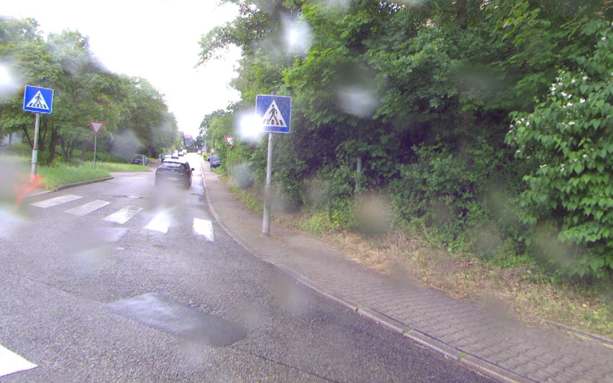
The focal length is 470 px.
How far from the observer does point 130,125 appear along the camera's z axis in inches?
2574

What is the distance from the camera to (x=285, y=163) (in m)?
14.8

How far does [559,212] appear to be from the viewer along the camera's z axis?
6791mm

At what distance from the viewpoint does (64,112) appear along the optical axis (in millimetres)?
18895

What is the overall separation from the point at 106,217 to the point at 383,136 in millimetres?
6867

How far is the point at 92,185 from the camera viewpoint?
20741 mm

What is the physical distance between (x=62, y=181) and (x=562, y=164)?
55.0 ft

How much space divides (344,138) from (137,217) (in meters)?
5.69

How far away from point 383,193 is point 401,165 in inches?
31.7

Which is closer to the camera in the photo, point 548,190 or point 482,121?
point 548,190

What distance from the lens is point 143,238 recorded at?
30.1ft

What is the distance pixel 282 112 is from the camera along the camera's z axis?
433 inches

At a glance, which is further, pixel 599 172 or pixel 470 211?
pixel 470 211

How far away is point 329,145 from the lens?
12152 millimetres

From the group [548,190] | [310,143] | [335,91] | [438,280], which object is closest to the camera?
[548,190]

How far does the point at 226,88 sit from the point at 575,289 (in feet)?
168

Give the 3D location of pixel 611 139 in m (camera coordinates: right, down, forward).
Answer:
(3.76, -0.62, 5.64)

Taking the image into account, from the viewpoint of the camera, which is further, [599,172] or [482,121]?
[482,121]

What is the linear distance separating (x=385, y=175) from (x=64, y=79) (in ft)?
48.6

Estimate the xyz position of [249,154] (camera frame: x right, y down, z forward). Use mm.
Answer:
(-1906, -1202, 15946)

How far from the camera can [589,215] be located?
579 centimetres

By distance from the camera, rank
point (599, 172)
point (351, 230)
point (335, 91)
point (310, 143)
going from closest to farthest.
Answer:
point (599, 172) → point (335, 91) → point (351, 230) → point (310, 143)

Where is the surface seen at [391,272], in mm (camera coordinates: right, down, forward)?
(1437, 1317, 7861)
